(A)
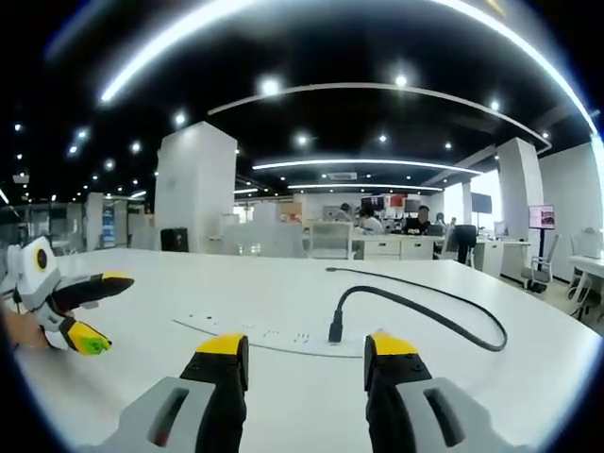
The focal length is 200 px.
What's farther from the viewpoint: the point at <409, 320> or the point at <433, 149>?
Looks like the point at <433, 149>.
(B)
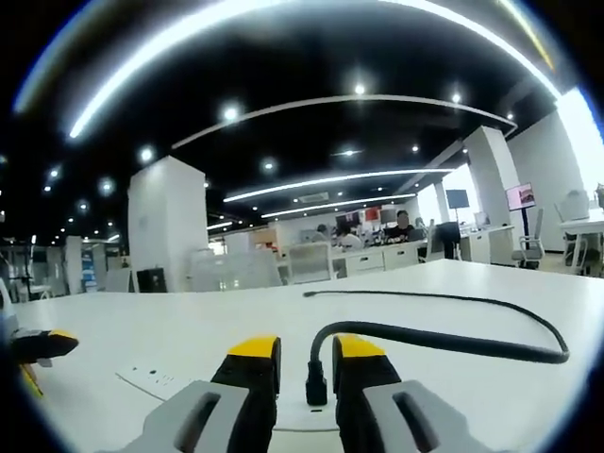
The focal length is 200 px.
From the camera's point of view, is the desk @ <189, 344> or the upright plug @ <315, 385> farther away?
It would be the desk.
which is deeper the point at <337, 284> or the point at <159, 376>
The point at <337, 284> lies farther out.
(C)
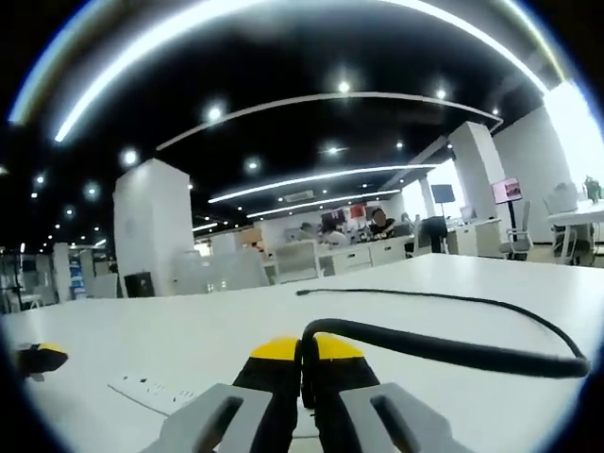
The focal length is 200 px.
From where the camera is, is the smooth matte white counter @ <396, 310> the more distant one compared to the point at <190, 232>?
No.
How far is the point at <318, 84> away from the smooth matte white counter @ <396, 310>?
Somewhere around 108.7 in.
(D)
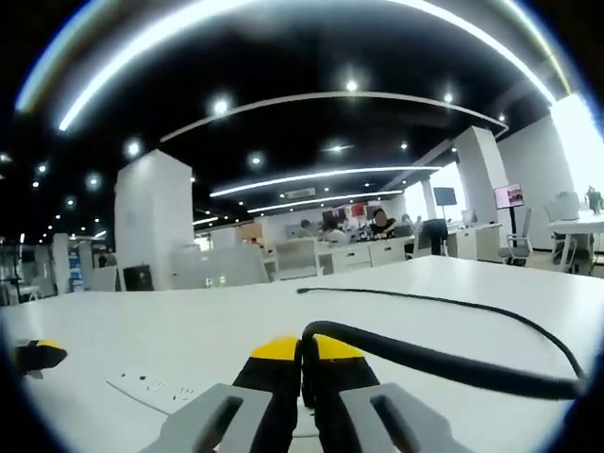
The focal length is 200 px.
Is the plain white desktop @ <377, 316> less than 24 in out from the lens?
Yes.
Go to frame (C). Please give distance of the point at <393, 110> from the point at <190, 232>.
It's about 157.0 in.
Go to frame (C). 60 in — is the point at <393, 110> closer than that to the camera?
No.
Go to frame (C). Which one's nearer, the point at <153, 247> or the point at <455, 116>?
Should be the point at <153, 247>.
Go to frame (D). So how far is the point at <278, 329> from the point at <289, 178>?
I get 178.8 in.
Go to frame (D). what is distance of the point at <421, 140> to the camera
The camera is 136.8 in from the point at <421, 140>.
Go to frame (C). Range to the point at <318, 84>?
That's 79.8 in.
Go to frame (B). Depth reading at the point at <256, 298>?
Close to 22.2 in.
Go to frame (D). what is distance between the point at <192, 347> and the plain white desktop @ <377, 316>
The distance is about 11.4 in.
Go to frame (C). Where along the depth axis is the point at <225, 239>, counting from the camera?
Its depth is about 83.1 in.
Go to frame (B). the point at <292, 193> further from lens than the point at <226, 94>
Yes.
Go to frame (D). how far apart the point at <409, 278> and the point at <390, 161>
Approximately 204.9 in.
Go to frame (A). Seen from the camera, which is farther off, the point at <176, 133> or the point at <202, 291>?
The point at <176, 133> is the farther one.
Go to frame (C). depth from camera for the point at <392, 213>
About 200.6 in from the camera.
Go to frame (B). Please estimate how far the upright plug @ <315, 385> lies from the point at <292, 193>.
194.7 in
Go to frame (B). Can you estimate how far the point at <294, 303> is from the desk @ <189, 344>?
Looks like 10.7 in.
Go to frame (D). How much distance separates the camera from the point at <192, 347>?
That's 9.2 in.
